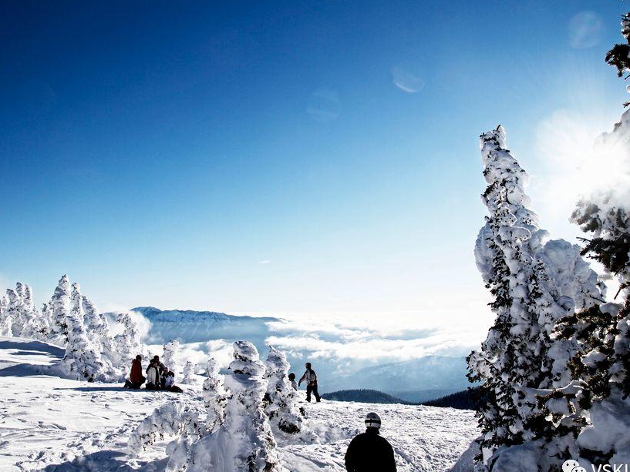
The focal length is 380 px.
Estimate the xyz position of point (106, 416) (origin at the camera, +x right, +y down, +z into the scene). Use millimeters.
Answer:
(-7365, 6398, 13355)

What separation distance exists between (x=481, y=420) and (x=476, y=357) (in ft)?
5.42

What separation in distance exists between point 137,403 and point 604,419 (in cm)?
1753

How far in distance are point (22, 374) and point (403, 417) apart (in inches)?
902

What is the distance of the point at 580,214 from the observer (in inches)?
170

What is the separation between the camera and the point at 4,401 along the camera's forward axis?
43.9 ft

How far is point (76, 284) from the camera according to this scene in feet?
170

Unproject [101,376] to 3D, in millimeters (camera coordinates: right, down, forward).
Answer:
(-18176, 11967, 32319)

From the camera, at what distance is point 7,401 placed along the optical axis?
13.4m

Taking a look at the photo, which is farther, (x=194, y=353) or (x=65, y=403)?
(x=194, y=353)

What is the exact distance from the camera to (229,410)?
27.9ft

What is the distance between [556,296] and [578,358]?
5.85 meters

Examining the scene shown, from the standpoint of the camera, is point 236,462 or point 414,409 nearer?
point 236,462

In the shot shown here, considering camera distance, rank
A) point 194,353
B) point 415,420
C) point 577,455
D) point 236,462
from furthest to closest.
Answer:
point 194,353 > point 415,420 > point 236,462 > point 577,455

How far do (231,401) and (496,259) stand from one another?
7.96 metres

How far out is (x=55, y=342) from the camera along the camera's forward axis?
5482 cm

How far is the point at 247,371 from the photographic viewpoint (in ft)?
28.8

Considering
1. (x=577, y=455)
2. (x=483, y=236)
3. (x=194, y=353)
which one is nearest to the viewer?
(x=577, y=455)

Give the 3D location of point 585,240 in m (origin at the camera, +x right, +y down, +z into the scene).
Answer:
(2.90, 0.05, 4.02)

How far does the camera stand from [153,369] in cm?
2049

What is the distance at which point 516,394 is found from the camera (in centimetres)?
874

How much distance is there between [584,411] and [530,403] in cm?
460

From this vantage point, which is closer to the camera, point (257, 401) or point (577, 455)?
point (577, 455)
